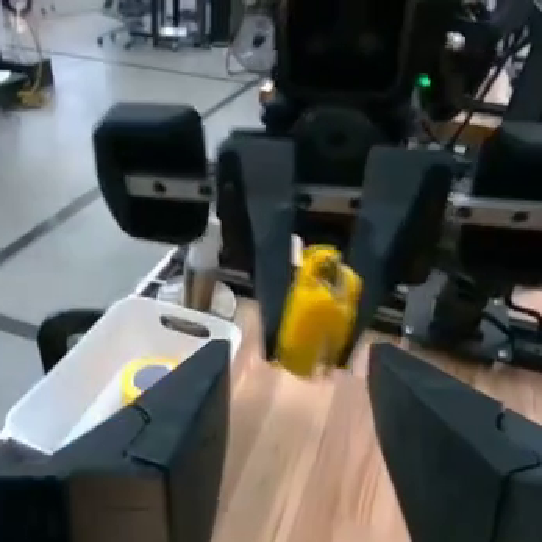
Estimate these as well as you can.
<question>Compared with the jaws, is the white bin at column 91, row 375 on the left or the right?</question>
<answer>Left.</answer>
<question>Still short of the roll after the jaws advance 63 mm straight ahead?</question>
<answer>No.</answer>
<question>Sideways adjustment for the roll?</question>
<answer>Right 6 mm.</answer>
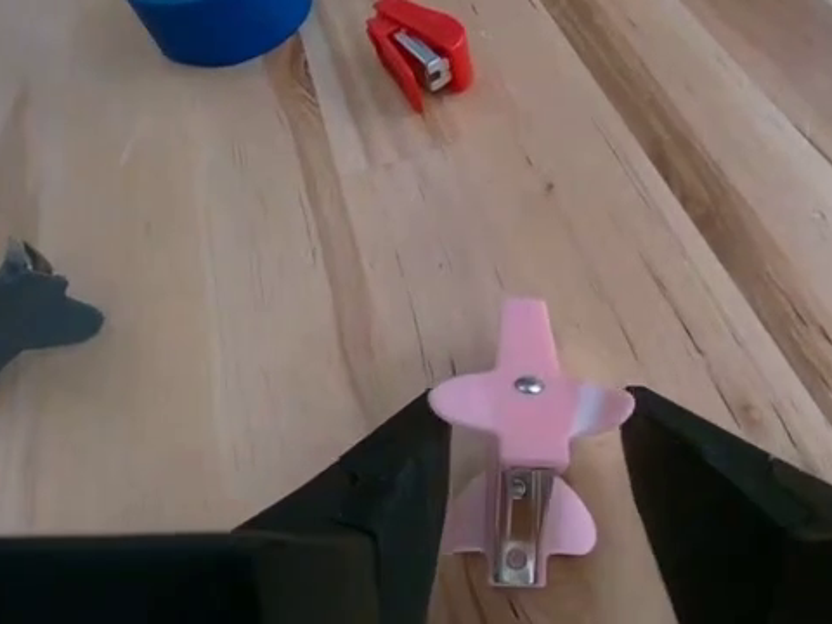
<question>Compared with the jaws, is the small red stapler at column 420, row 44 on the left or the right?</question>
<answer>Left.</answer>
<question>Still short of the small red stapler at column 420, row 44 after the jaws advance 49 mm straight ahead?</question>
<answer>Yes.</answer>
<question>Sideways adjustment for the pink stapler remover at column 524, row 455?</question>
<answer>Left 5 mm.</answer>
